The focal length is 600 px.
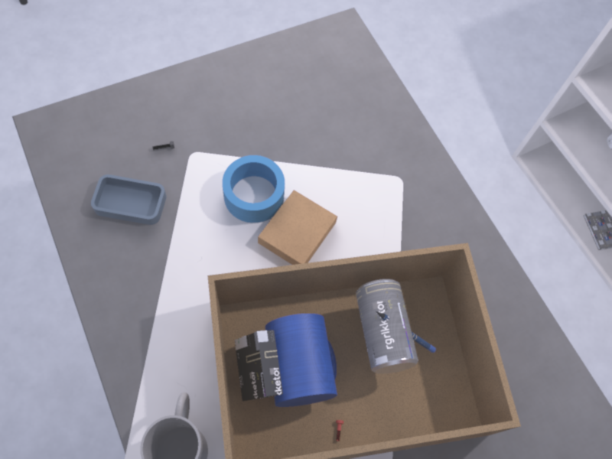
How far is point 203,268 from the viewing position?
3.161 feet

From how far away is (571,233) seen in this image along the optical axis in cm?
197.3

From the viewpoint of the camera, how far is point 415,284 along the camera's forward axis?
0.973 meters

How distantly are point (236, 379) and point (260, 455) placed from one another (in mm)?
114

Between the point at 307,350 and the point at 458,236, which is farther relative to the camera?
the point at 458,236

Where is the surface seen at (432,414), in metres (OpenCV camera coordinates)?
(0.188, 0.274, 0.890)

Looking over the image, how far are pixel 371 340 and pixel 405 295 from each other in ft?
0.507

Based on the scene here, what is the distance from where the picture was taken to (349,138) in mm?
1086

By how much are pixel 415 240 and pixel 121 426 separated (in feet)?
1.776

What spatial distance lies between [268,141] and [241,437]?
1.651ft

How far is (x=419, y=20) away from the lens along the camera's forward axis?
233.0cm

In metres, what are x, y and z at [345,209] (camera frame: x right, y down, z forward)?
(0.067, -0.035, 1.024)

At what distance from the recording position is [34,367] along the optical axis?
5.575 feet

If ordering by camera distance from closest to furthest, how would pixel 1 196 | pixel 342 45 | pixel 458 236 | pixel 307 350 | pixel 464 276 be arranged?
pixel 307 350
pixel 464 276
pixel 458 236
pixel 342 45
pixel 1 196

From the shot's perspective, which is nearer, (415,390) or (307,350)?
(307,350)

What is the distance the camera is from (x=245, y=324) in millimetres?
927

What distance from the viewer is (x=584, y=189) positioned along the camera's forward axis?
2.043 m
